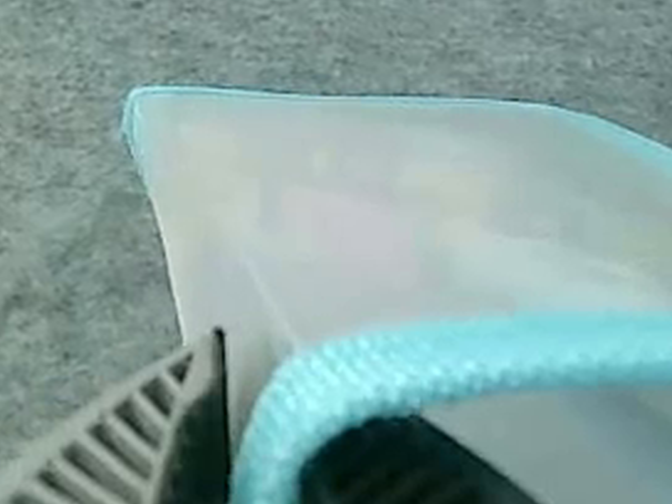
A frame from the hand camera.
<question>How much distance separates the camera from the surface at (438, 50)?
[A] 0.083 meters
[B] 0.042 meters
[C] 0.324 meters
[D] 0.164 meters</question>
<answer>C</answer>
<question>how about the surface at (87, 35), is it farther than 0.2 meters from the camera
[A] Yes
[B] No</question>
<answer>A</answer>
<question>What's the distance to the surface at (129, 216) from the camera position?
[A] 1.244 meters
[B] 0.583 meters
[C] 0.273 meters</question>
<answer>C</answer>
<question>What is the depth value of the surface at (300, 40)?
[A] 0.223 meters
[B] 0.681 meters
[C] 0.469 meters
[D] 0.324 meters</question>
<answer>D</answer>
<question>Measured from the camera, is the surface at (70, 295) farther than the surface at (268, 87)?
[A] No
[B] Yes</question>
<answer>A</answer>
